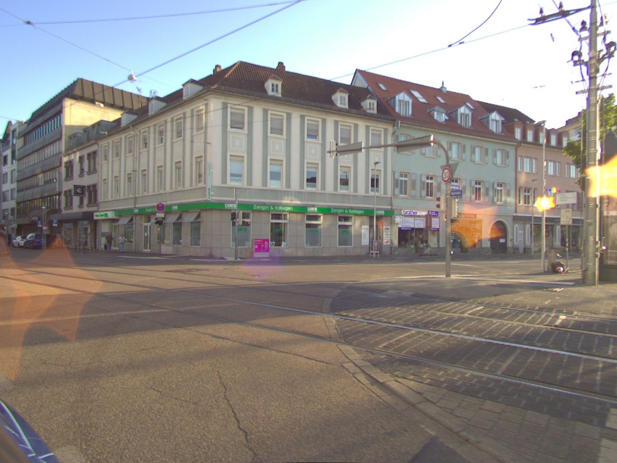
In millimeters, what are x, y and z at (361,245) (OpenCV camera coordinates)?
(4315, 1133, 31233)

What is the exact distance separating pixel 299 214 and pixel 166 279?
1732 cm

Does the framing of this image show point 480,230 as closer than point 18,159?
Yes

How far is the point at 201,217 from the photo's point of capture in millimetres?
27328

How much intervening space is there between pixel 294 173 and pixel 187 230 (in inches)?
352

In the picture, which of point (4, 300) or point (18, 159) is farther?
point (18, 159)

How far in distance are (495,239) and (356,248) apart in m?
16.2

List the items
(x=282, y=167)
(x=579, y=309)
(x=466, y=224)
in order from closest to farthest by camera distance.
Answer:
(x=579, y=309) → (x=282, y=167) → (x=466, y=224)

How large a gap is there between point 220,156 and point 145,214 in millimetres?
10978

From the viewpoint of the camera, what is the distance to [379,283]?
39.7ft

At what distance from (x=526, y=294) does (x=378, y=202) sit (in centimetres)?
2289

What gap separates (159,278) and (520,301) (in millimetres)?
10545

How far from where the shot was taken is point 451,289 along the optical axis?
34.5 ft

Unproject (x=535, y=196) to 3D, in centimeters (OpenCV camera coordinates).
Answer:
(2404, -355, 4010)

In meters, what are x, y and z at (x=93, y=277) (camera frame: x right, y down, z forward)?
(-7.09, 1.50, 12.95)

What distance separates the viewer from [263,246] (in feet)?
90.8

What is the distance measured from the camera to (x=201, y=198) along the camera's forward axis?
89.6 feet

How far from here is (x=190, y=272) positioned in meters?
15.2

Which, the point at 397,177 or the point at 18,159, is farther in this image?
the point at 18,159

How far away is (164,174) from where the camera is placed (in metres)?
31.2

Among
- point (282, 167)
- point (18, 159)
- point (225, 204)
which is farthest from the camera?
point (18, 159)

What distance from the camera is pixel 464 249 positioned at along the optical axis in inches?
1432

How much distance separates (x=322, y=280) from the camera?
12.7 meters
